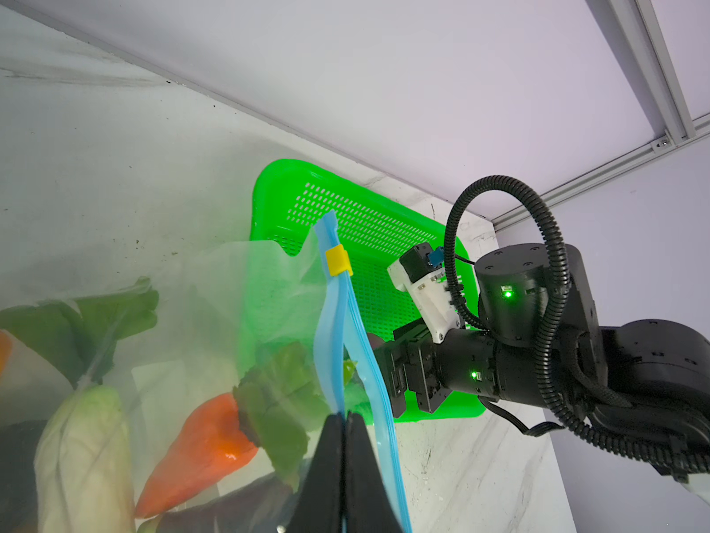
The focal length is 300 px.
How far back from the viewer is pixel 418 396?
28.3 centimetres

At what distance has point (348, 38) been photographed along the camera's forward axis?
0.389 metres

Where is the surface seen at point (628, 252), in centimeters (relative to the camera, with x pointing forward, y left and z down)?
(67.4, -59.6, -2.8)

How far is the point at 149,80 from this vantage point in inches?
14.31

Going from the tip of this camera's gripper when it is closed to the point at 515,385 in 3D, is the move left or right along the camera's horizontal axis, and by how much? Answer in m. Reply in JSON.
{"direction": "right", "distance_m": 0.129}

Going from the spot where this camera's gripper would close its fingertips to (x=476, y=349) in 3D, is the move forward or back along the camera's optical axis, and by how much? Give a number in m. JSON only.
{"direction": "forward", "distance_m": 0.169}

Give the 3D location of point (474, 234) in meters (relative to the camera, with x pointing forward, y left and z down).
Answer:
(0.776, -0.303, -0.077)

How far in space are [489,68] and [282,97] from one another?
0.312 metres

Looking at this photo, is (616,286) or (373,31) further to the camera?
(616,286)

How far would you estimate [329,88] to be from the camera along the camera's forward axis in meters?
0.448

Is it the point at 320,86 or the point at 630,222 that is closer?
the point at 320,86

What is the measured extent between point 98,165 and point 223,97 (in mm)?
198

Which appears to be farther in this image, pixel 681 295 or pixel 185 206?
pixel 681 295

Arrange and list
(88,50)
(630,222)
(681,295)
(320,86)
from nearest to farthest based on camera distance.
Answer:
(88,50)
(320,86)
(681,295)
(630,222)

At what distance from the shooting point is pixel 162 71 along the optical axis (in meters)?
0.380

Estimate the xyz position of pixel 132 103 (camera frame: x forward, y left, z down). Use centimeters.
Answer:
(34.3, 26.3, -18.0)

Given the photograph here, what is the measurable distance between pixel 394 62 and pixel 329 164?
6.82 inches

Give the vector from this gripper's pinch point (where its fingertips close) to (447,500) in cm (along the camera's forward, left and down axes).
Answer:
(35.6, -14.0, 27.2)

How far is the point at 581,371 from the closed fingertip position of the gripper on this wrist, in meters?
0.183

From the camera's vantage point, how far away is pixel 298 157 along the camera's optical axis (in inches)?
18.80

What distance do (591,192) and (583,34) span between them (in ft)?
1.396

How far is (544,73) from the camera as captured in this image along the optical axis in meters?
0.468

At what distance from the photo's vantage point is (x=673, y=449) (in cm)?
17.7

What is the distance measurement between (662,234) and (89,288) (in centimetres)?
95.6

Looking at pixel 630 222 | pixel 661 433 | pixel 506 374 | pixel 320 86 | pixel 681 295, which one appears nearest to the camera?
pixel 661 433

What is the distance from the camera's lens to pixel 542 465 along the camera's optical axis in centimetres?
63.2

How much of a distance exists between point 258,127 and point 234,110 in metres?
0.038
